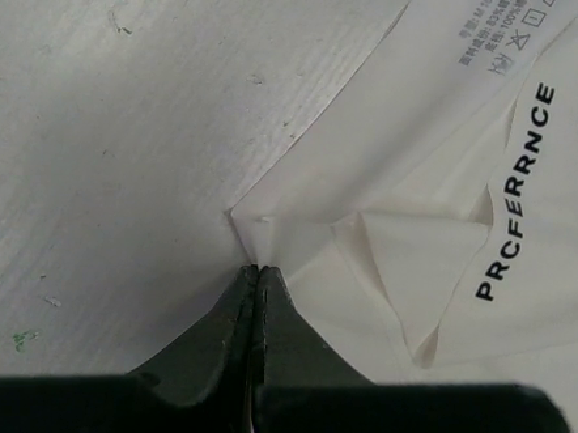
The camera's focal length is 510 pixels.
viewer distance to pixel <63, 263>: 13.6 cm.
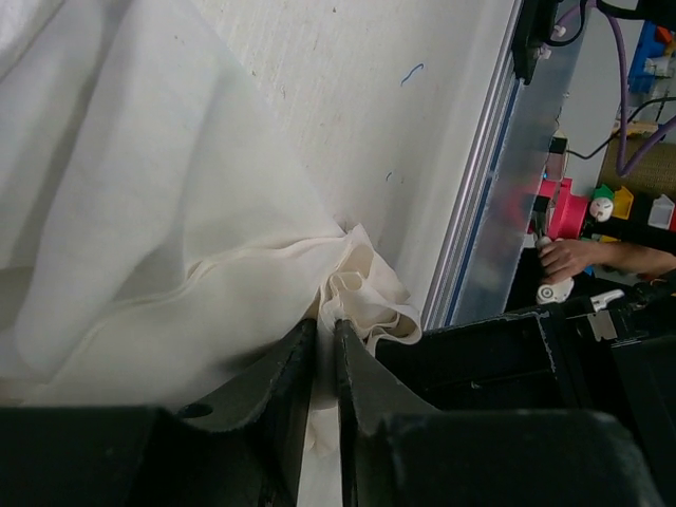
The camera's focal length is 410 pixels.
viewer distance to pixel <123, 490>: 3.0 cm.
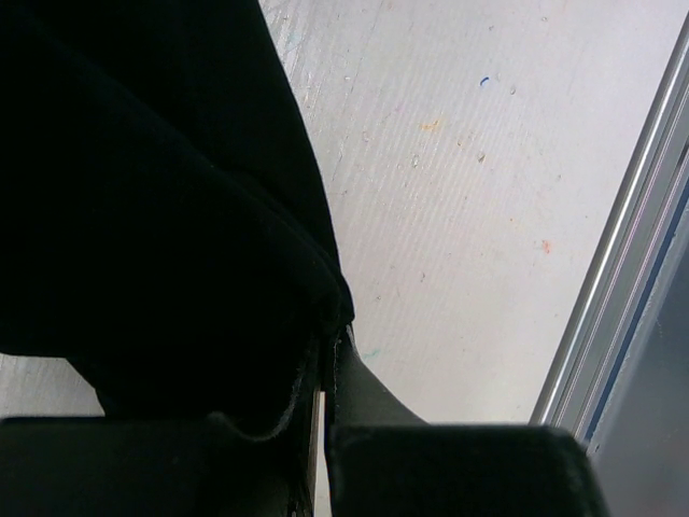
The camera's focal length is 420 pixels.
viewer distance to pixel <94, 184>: 10.3 cm.
